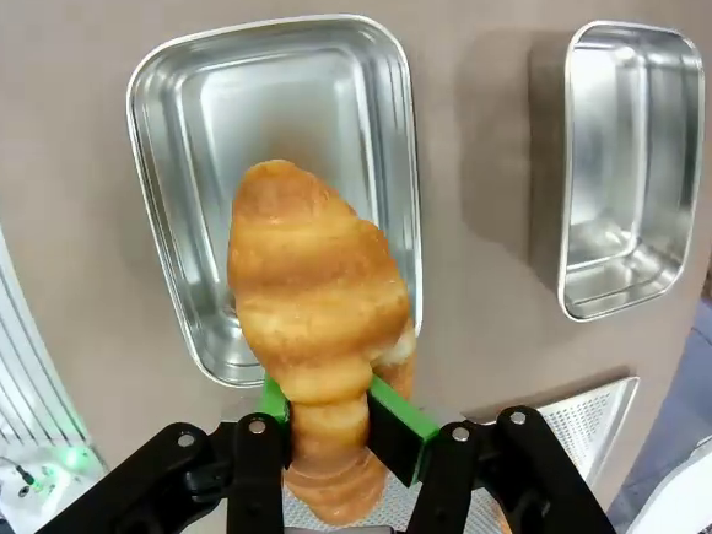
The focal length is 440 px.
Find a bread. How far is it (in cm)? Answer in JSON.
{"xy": [317, 285], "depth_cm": 11.0}
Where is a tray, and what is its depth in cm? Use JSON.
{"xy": [307, 91], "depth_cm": 23.0}
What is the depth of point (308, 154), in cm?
24.6
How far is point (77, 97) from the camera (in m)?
0.22
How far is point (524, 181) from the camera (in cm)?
27.0
